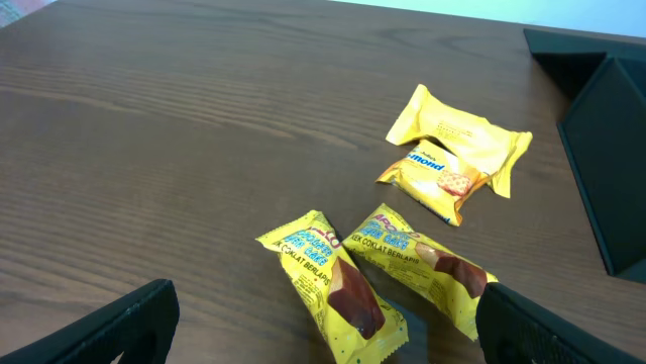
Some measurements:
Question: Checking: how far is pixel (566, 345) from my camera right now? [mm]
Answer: 61 millimetres, roughly.

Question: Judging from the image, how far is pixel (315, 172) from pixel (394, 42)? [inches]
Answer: Around 10.7 inches, point to point.

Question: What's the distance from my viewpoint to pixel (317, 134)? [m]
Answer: The camera is 0.327 metres from pixel (317, 134).

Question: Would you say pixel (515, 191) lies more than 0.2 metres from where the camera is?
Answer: yes

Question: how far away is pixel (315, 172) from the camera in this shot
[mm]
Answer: Maybe 294 millimetres.

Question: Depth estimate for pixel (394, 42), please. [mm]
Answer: Somewhere near 460 millimetres.

